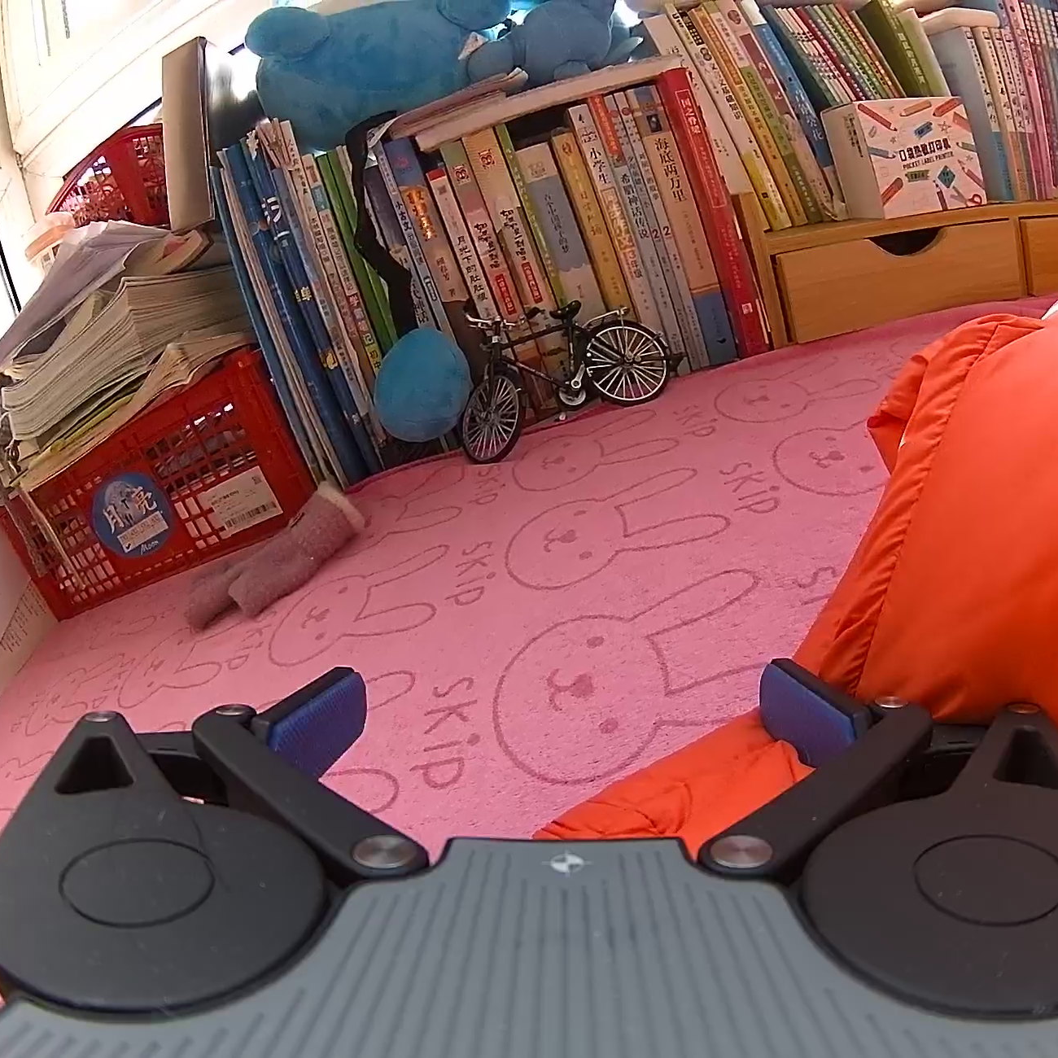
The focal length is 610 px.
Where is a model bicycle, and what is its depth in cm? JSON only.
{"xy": [619, 361], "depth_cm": 43.2}
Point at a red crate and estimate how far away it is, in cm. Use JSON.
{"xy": [222, 427], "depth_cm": 40.8}
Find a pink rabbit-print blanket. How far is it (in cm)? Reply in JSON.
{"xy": [557, 615], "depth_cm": 24.3}
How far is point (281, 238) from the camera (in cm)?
36.0
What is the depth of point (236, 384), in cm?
38.8
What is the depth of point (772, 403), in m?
0.363
